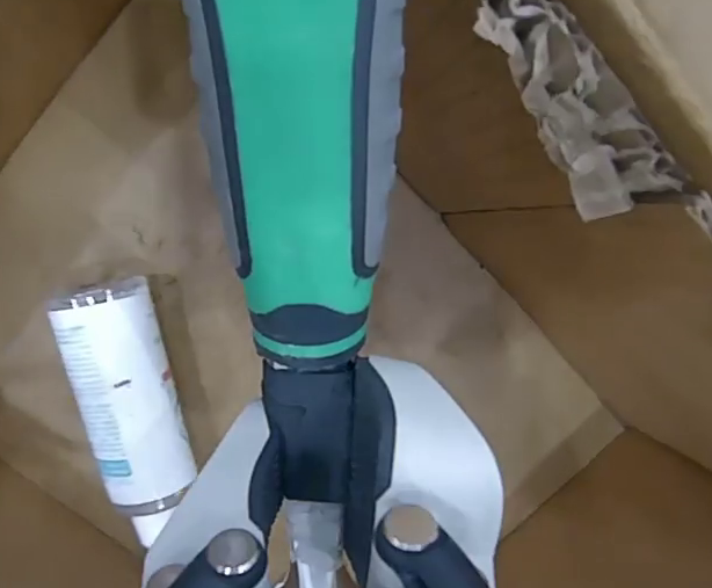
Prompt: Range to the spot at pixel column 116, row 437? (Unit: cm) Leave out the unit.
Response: 20.8

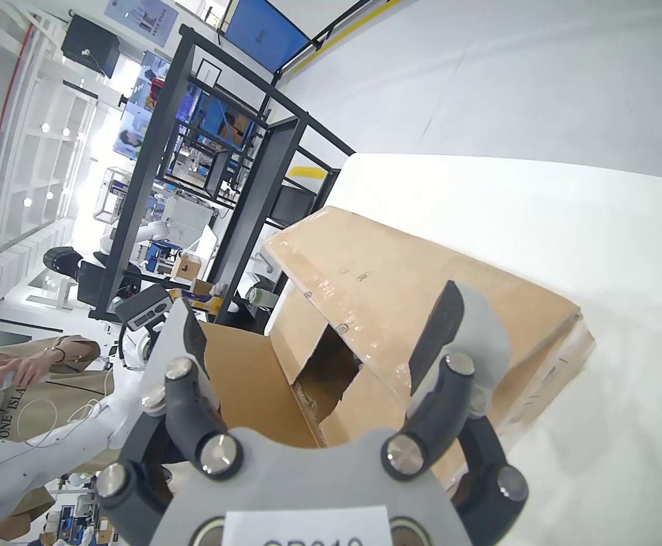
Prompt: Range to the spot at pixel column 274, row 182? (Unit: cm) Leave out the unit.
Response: 76.7

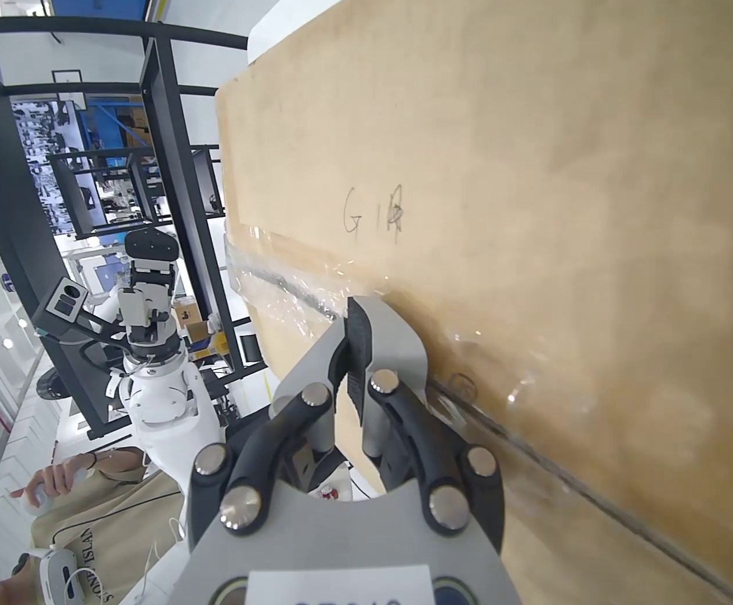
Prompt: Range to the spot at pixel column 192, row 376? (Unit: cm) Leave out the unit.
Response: 41.6

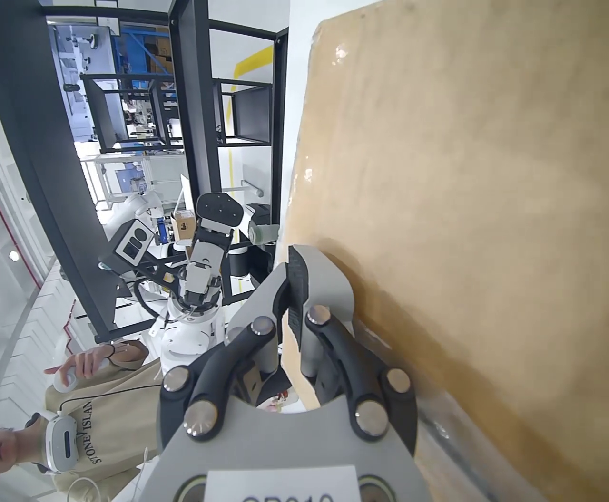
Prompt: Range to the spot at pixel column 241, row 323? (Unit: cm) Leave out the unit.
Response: 8.8

